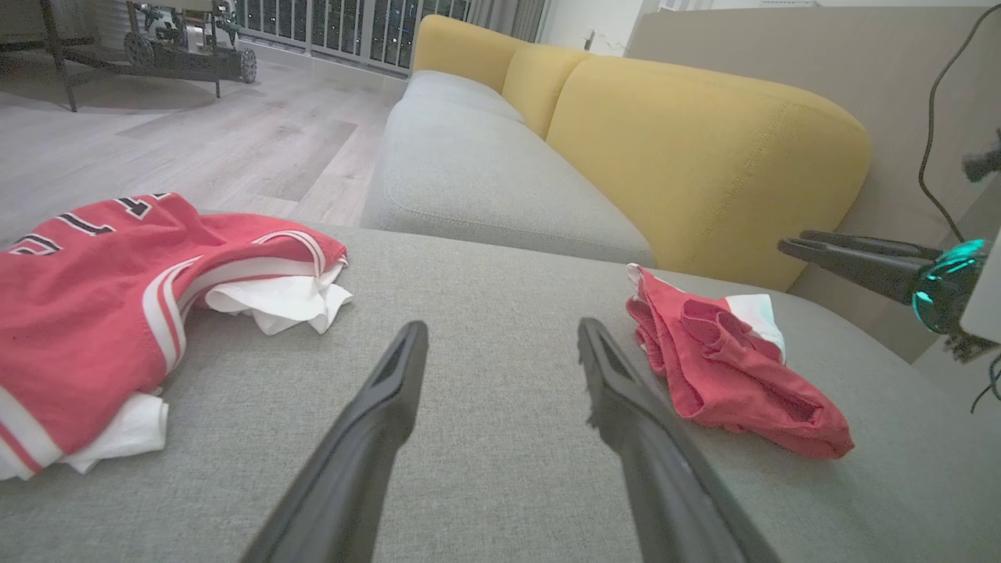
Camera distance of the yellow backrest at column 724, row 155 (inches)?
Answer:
27.5 in.
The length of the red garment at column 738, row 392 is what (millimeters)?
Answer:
188 mm.
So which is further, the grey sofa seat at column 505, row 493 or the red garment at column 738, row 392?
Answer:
The red garment.
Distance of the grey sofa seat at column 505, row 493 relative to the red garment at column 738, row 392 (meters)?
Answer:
0.184 m.
